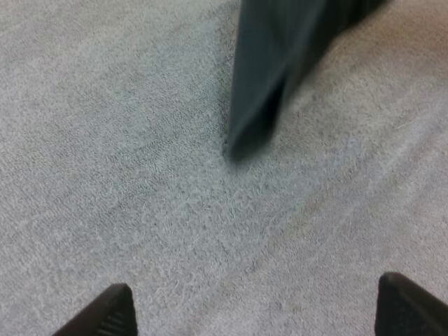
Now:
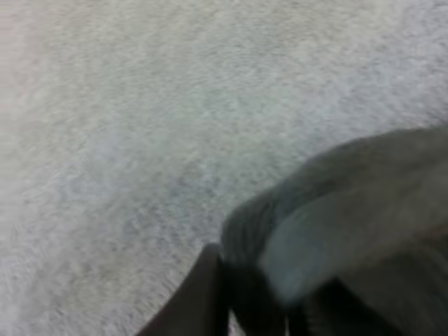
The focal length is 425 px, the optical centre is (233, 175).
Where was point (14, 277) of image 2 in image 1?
out of view
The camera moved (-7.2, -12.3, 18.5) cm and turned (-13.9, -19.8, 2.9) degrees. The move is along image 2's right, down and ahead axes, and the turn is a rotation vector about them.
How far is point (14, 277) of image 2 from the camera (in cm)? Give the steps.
Match in image 1: out of view, so can't triangulate
Depth ≈ 13.9 cm
